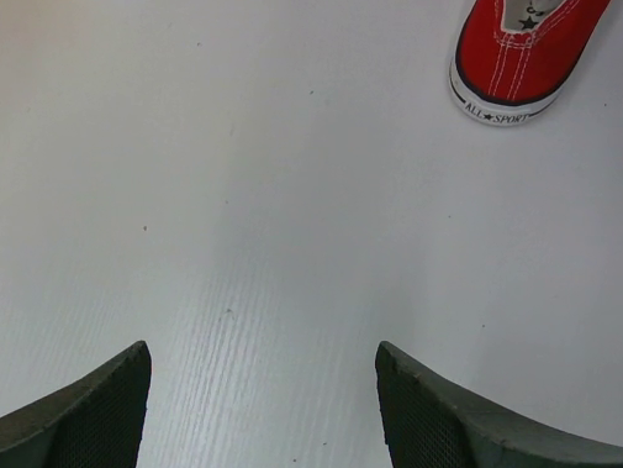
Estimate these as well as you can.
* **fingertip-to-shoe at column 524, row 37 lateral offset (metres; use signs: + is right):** +0.121
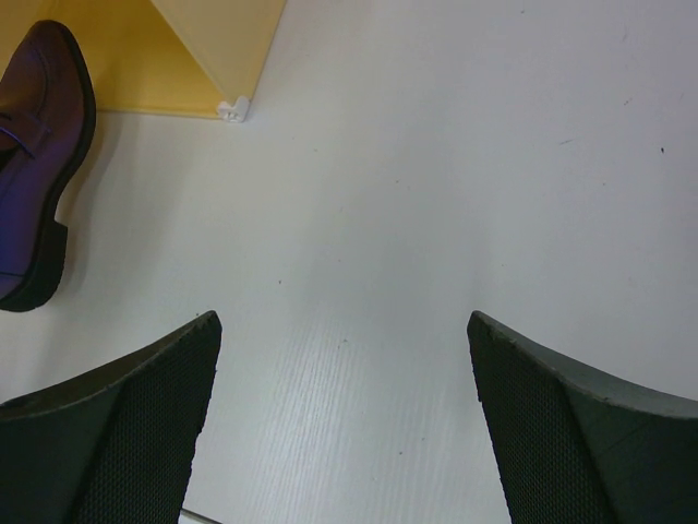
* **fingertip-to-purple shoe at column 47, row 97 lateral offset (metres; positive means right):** -0.298
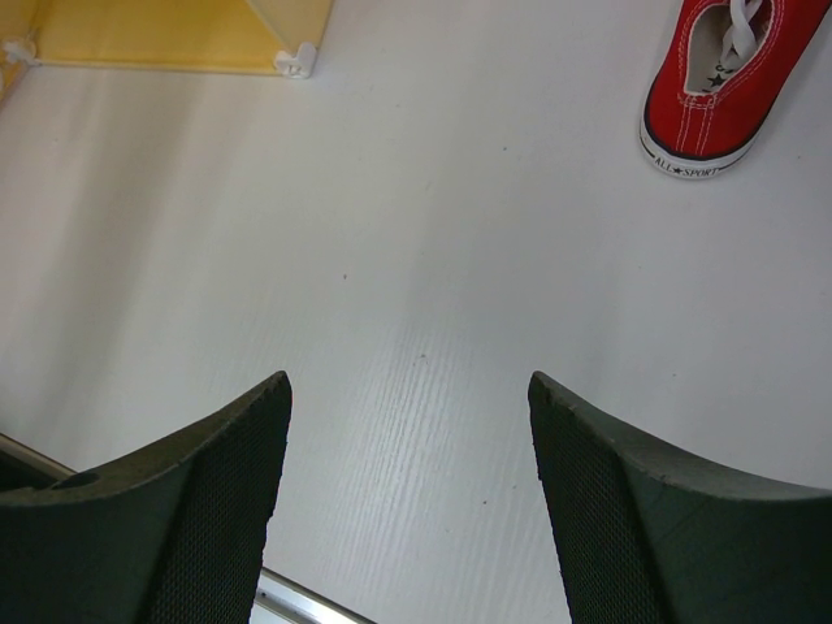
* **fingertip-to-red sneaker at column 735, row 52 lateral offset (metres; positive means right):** +0.173
